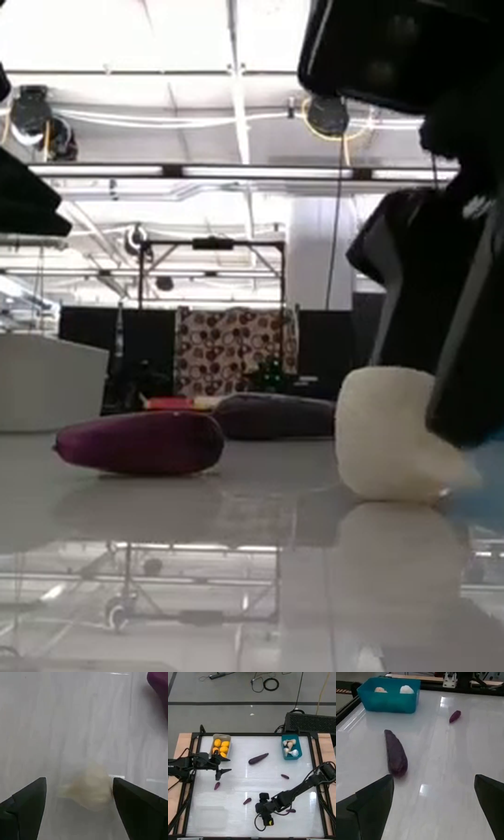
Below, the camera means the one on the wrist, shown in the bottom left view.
- How far does the camera sit from pixel (133, 789)? Report lengths in cm. Answer in JSON.
- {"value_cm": 8.8}
- What's the depth to pixel (29, 703)? Report lengths in cm. Answer in JSON.
- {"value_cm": 13.7}
- Distance from pixel (0, 679) to the pale garlic bulb seen at (88, 791)? Report lengths in cm. Answer in JSON.
- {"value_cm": 13.8}
